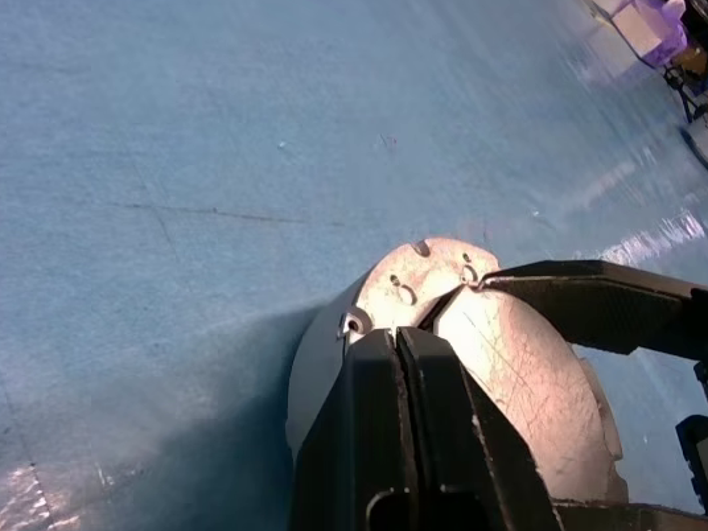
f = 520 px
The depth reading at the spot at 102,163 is 14.7 cm.
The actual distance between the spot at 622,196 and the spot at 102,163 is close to 43.7 cm.
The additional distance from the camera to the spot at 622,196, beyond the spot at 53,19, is 29.9 cm.
